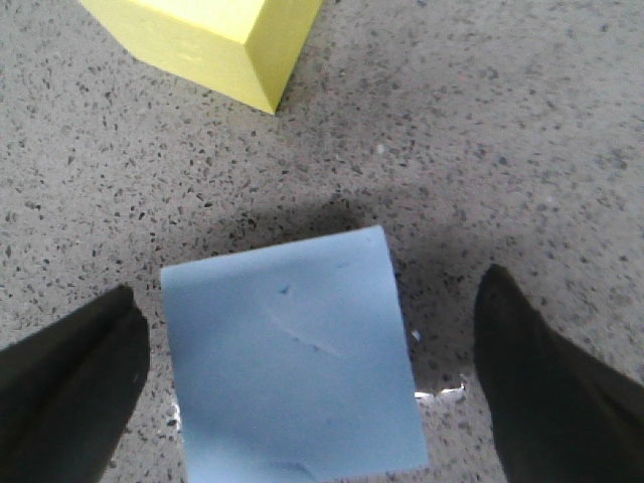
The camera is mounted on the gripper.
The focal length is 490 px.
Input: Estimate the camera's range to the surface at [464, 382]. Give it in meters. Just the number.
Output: 0.179
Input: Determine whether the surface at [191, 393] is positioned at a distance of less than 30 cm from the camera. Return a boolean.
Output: True
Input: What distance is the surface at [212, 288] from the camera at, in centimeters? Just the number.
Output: 12.7
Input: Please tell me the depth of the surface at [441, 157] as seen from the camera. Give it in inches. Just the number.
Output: 7.4
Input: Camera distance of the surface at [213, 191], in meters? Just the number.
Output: 0.189
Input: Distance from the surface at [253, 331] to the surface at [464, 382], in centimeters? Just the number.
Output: 9.3
